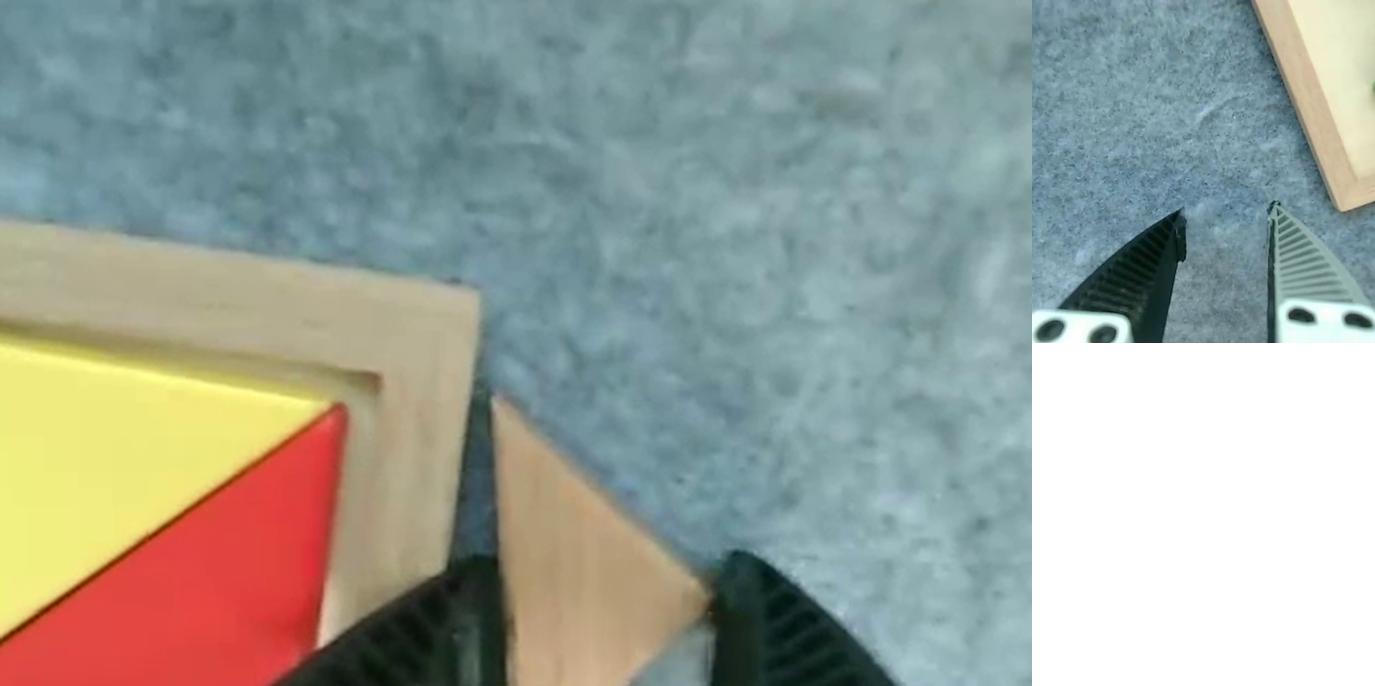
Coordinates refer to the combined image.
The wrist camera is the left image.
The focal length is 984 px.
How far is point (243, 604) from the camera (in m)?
0.113
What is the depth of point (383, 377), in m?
0.108
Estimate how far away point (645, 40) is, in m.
0.108
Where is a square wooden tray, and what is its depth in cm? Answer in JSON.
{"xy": [410, 345], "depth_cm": 10.7}
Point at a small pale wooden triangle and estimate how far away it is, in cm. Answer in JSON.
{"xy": [578, 532], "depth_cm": 11.5}
